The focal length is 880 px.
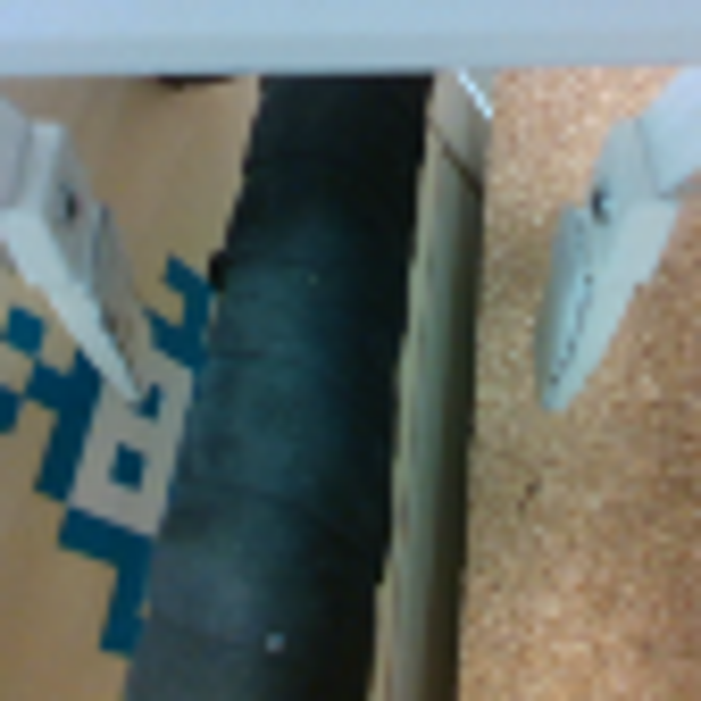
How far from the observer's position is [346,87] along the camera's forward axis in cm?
13.9

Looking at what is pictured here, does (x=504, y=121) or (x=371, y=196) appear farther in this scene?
(x=504, y=121)

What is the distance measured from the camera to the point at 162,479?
190 mm

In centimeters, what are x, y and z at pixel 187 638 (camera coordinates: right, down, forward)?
(-2.0, 3.4, 10.4)

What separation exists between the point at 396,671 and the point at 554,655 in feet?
0.14

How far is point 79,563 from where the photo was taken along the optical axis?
170 millimetres

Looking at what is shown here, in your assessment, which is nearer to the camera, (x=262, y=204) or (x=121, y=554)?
(x=262, y=204)

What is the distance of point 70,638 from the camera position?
16.6cm

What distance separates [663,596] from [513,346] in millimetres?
87

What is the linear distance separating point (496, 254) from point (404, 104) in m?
0.15

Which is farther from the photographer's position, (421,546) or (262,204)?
(421,546)

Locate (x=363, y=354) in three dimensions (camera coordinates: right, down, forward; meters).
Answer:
(0.001, 0.000, 0.123)

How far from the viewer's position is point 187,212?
0.681 ft

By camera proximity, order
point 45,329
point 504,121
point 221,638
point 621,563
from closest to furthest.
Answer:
1. point 221,638
2. point 45,329
3. point 621,563
4. point 504,121

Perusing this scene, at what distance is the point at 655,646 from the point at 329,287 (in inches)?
5.75

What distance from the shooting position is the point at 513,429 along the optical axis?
26.3cm

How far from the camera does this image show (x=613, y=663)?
221 mm

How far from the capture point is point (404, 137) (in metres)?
0.14

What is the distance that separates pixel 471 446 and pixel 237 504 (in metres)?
0.17

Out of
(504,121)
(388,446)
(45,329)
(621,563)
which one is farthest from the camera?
(504,121)

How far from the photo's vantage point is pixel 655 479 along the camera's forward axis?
9.23 inches

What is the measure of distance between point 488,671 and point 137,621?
0.10m

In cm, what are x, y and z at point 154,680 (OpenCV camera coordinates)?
(-2.4, 3.9, 10.4)
